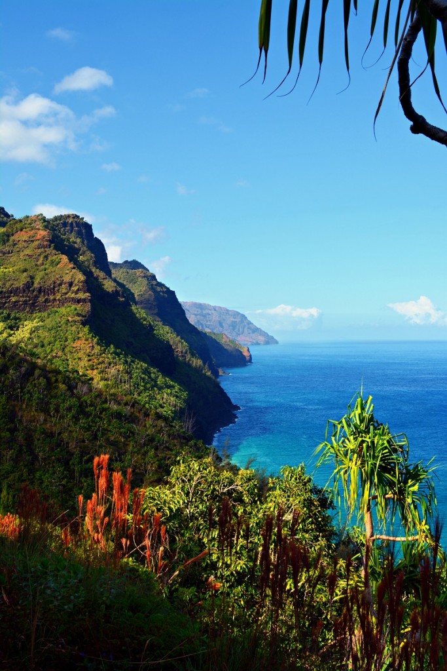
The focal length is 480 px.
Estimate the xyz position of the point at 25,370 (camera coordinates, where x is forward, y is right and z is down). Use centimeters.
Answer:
(3366, -1385, 245)

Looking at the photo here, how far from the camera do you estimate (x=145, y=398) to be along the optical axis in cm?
5497

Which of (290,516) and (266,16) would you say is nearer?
(266,16)

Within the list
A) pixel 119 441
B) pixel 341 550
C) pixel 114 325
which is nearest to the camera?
pixel 341 550

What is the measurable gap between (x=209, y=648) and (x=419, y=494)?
506 cm

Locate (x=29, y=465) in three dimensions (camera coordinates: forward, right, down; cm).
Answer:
(2603, -1050, 704)

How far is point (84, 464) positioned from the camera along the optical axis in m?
28.1

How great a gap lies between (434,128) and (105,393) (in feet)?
131

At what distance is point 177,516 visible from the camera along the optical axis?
7941mm

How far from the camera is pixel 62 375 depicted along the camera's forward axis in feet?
123

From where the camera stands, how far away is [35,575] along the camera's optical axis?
259cm

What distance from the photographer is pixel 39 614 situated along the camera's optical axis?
2.21 metres

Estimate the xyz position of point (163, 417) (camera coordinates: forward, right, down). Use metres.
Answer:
(44.75, -5.61, 7.59)

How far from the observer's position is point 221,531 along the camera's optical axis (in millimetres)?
2008

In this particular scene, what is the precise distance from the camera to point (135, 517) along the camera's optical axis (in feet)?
10.1

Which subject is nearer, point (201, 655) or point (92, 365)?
point (201, 655)

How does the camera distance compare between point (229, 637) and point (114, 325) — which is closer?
point (229, 637)

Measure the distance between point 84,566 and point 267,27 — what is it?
3.10m

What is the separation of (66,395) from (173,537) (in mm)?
28892

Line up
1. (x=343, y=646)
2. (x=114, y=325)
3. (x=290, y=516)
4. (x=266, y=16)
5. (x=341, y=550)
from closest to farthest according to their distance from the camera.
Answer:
1. (x=266, y=16)
2. (x=343, y=646)
3. (x=290, y=516)
4. (x=341, y=550)
5. (x=114, y=325)

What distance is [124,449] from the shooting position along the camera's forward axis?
107ft

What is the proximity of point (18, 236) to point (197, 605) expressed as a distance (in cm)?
7784

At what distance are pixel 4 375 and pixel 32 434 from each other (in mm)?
6195
